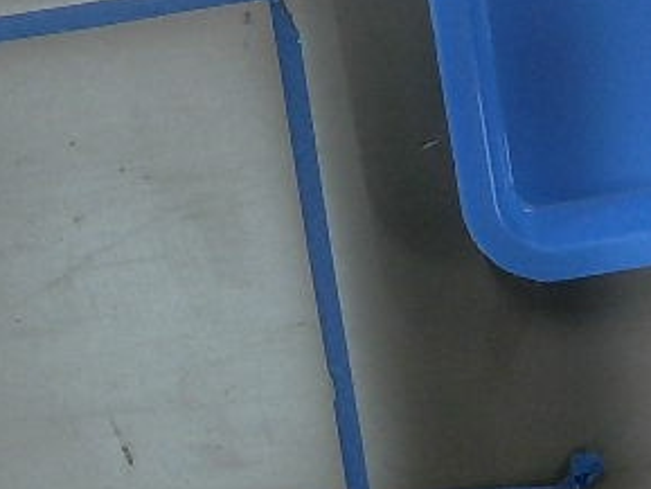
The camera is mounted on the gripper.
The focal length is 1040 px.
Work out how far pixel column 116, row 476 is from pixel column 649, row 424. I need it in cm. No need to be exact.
24 cm

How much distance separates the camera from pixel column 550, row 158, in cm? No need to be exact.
44 cm

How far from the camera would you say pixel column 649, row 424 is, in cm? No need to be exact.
47 cm

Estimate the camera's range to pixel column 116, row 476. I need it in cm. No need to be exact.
48 cm

